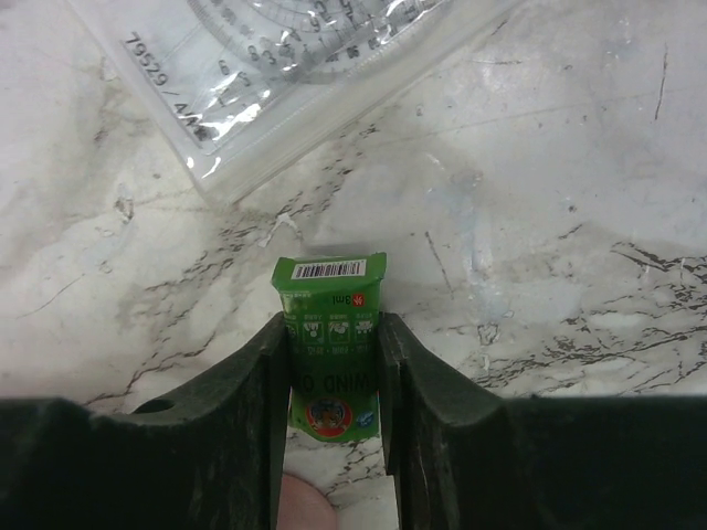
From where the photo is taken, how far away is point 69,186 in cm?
15.1

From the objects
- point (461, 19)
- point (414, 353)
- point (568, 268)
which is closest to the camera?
point (414, 353)

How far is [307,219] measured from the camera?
14.8 cm

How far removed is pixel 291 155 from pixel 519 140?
0.237 ft

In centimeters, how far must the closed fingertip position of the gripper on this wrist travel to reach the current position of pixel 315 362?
2.3

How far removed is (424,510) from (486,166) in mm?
104

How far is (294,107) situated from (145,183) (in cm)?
5.9

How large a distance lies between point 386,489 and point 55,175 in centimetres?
17.6

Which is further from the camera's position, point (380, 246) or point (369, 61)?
point (380, 246)

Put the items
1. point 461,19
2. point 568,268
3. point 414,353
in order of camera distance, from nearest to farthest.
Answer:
point 414,353 < point 461,19 < point 568,268

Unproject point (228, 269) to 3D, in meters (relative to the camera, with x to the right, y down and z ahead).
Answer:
(-0.046, 0.001, 0.156)

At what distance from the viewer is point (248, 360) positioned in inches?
3.90

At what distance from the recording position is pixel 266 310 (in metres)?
0.161

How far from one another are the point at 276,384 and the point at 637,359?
13.0 centimetres

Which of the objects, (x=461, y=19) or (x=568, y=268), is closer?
(x=461, y=19)

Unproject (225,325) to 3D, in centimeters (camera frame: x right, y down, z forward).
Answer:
(-4.9, 2.2, 16.4)

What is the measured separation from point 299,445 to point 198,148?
0.122 m

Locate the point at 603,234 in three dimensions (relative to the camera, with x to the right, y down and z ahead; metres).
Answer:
(0.082, -0.011, 0.142)

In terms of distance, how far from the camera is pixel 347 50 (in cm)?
12.9

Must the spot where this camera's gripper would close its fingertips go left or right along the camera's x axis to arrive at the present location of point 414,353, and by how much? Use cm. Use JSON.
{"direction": "right", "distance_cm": 2.1}

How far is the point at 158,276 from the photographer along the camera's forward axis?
0.523 feet

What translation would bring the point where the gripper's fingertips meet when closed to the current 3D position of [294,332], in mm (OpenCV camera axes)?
(-11, 1, -21)

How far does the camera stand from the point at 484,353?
15.9 centimetres

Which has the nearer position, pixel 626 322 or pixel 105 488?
pixel 105 488

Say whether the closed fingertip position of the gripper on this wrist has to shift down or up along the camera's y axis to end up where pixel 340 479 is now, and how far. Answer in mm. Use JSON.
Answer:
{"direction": "down", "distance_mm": 72}

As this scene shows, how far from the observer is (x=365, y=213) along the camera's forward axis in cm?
14.6

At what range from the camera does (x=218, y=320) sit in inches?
6.43
